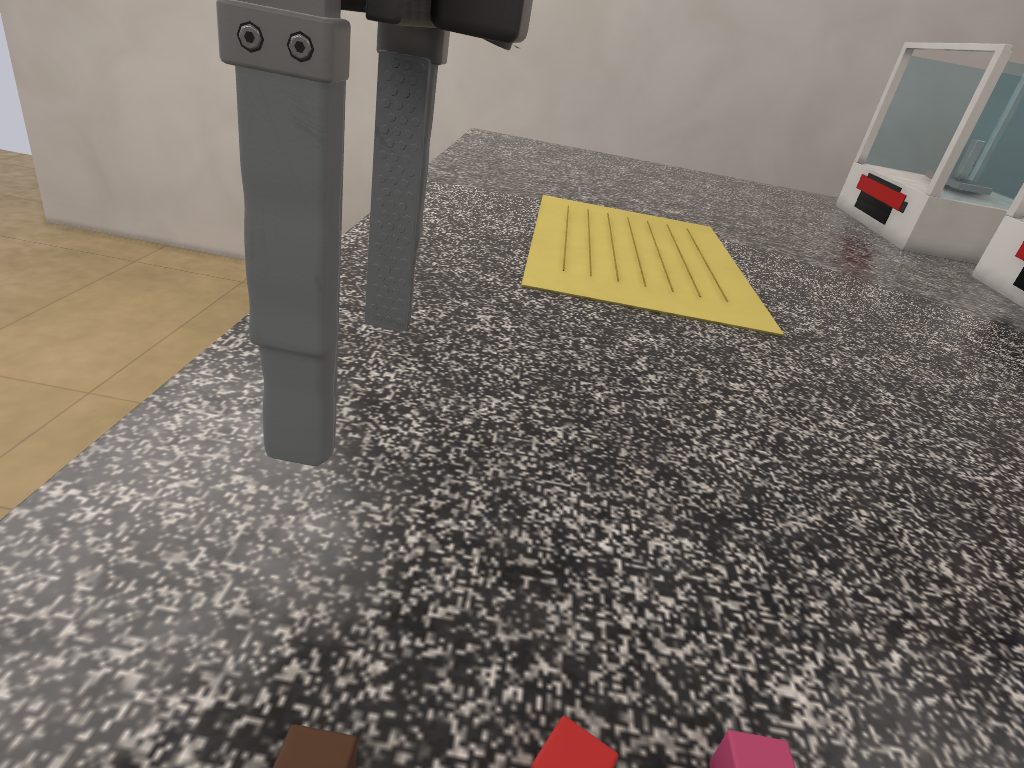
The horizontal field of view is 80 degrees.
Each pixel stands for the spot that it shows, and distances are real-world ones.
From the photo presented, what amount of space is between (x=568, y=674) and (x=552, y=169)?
158.0 centimetres

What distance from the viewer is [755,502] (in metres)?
0.555

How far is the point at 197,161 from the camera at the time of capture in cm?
278.4

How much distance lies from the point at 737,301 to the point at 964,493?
464 mm

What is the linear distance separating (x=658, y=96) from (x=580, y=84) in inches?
12.52

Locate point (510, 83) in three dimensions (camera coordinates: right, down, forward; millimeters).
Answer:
(-6, -1226, 2502)

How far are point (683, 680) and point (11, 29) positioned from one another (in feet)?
11.640

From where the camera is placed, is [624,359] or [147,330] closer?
[624,359]

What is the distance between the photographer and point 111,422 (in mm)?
1813

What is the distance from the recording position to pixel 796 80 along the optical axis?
7.870ft

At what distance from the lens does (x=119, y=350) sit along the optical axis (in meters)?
2.146

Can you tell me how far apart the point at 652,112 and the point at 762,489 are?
2301mm

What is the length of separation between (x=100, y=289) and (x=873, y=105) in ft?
10.450

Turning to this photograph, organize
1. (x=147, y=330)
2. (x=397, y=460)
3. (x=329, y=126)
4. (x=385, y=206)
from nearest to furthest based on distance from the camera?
1. (x=329, y=126)
2. (x=385, y=206)
3. (x=397, y=460)
4. (x=147, y=330)

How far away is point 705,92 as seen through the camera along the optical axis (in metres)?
2.450

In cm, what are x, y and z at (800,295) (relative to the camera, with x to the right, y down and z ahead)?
(52.1, -16.0, 110.7)

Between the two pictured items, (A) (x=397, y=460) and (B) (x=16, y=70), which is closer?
(A) (x=397, y=460)

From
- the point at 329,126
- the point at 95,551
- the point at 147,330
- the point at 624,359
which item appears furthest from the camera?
the point at 147,330

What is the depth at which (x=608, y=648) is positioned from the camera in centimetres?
39.6

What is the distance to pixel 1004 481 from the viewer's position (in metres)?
0.659

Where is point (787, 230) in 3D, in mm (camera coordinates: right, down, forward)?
(699, -389, 1556)

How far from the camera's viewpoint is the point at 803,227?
5.312 ft

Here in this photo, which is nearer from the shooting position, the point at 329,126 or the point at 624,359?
the point at 329,126
